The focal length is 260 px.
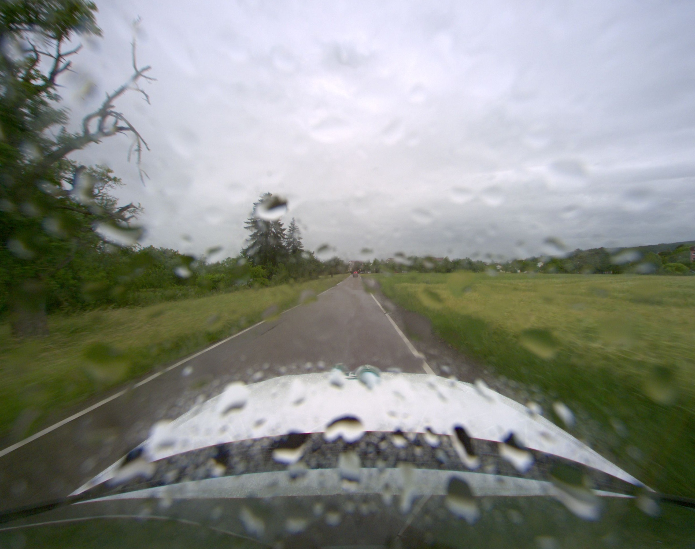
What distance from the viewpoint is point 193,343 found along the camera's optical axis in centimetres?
616

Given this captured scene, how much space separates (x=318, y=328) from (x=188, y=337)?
318 cm

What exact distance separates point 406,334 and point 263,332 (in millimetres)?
3852

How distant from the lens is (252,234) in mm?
52547

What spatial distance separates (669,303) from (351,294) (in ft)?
49.4

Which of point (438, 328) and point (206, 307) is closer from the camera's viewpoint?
point (438, 328)

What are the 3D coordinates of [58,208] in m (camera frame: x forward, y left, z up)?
(7.92, 8.93, 1.94)

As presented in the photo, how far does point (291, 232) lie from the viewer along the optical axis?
59077 millimetres

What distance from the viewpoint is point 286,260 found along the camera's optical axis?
51.3 metres

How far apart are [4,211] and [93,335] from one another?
11.0 ft

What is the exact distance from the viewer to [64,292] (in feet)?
21.9

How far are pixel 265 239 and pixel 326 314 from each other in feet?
146

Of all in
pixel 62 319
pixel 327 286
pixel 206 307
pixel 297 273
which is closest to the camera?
pixel 62 319

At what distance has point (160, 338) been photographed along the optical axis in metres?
5.05

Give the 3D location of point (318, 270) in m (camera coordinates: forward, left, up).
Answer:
(73.62, 9.44, 0.70)

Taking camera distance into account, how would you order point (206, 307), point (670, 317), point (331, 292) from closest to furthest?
point (670, 317) → point (206, 307) → point (331, 292)

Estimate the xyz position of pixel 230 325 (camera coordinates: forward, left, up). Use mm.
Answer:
(7957, 3734, -1579)

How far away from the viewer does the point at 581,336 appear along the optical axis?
3.47 meters

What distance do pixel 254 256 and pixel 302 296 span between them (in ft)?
120

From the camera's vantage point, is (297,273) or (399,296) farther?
(297,273)

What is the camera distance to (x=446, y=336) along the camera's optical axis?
19.3 ft

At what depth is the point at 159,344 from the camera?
5236mm

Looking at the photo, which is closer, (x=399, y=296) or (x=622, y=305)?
(x=622, y=305)
